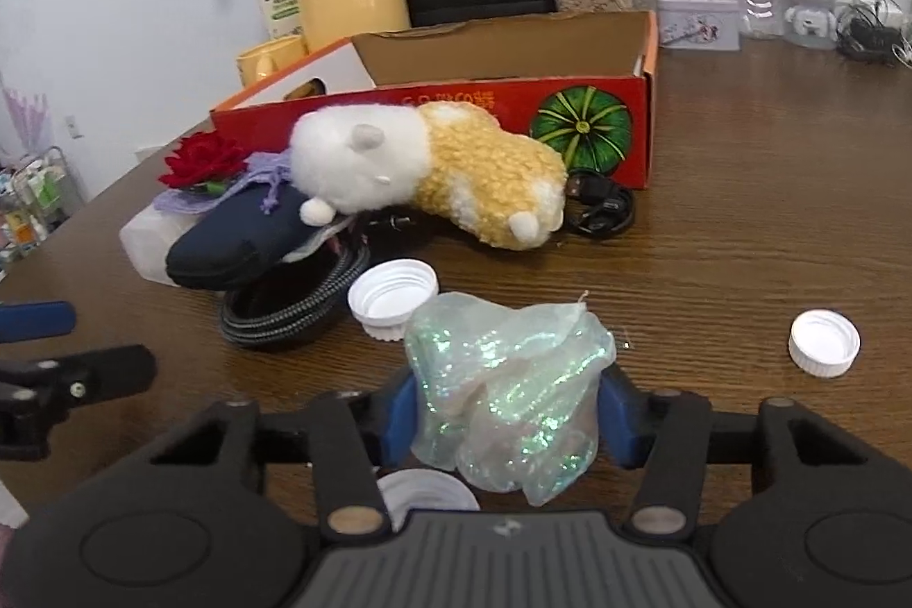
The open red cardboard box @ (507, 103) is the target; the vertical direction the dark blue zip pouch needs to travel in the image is up.
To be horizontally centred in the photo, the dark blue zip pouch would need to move right.
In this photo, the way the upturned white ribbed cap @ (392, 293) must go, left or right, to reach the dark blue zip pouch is left.
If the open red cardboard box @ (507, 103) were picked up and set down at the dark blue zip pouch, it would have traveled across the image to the left.
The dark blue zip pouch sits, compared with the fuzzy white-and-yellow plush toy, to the left in the photo.
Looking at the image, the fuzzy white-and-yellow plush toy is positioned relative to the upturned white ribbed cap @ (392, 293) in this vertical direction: up.
